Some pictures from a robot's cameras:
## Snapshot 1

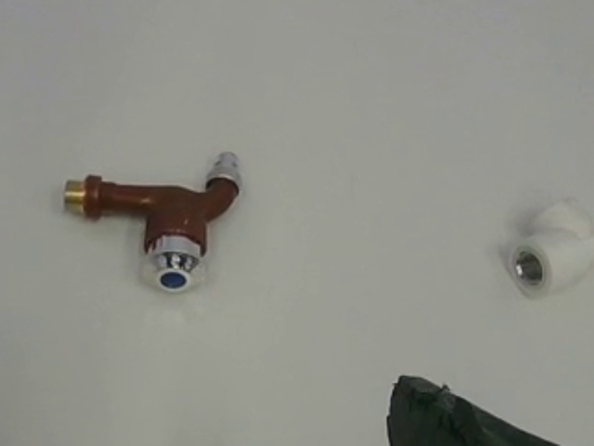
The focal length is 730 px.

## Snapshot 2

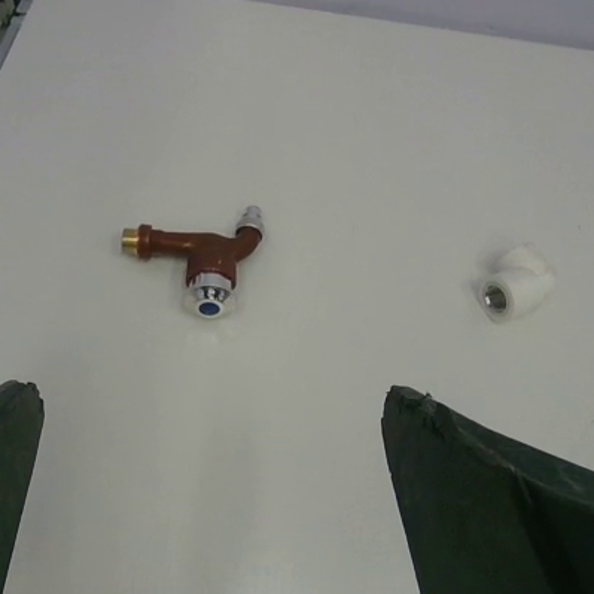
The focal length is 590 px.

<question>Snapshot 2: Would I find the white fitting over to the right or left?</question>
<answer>right</answer>
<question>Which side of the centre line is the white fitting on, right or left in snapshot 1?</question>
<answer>right</answer>
